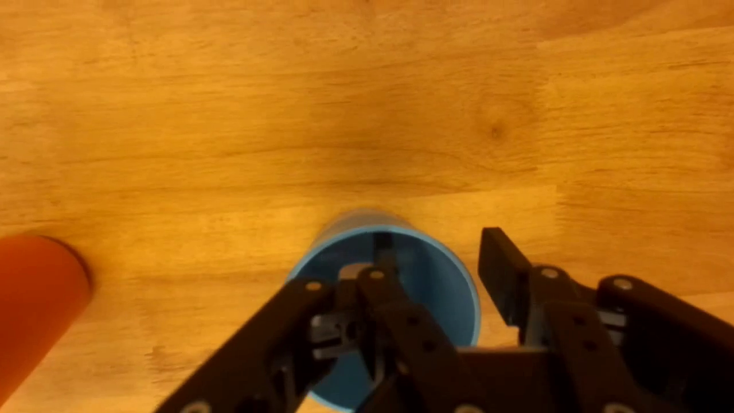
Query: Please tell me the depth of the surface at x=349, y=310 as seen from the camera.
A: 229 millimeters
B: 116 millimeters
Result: B
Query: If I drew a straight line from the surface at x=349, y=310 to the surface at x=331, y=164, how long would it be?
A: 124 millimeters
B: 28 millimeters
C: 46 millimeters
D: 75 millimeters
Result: A
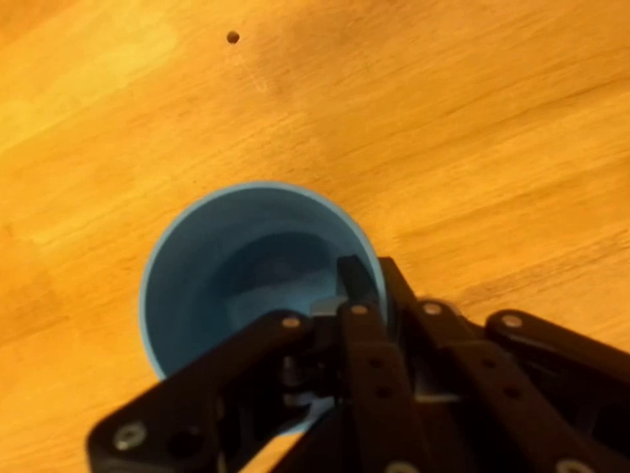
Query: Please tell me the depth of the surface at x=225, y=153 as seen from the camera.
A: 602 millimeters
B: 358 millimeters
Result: B
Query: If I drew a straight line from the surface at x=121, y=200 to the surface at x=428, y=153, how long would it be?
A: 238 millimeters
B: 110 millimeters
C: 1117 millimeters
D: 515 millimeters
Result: A
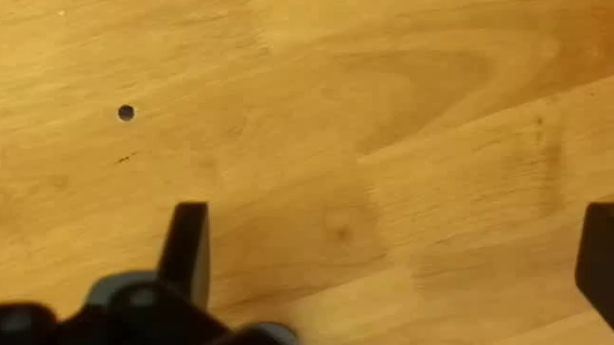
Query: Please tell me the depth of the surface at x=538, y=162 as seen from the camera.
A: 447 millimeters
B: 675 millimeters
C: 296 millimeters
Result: A
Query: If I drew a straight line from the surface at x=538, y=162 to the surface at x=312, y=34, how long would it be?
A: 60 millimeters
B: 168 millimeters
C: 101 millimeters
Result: B
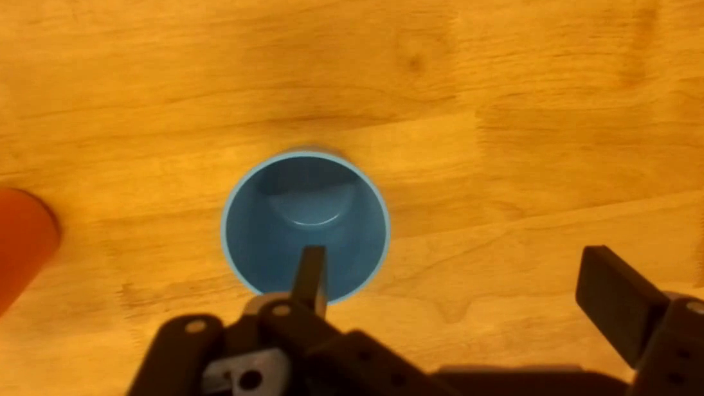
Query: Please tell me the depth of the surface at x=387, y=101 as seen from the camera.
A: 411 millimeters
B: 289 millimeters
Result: B
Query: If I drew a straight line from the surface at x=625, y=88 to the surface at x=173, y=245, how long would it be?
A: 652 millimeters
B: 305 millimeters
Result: B
